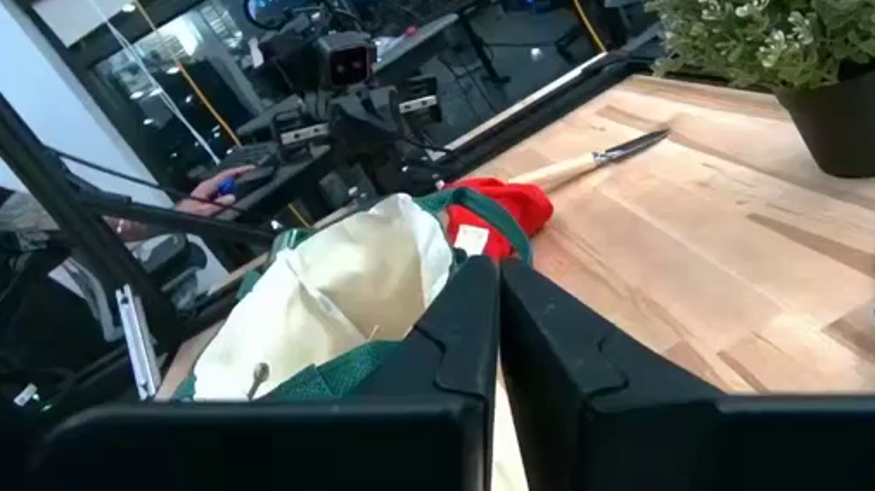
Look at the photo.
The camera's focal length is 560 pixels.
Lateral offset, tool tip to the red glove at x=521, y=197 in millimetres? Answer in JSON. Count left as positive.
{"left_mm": -55}
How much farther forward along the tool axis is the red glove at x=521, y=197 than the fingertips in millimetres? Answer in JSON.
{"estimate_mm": 385}
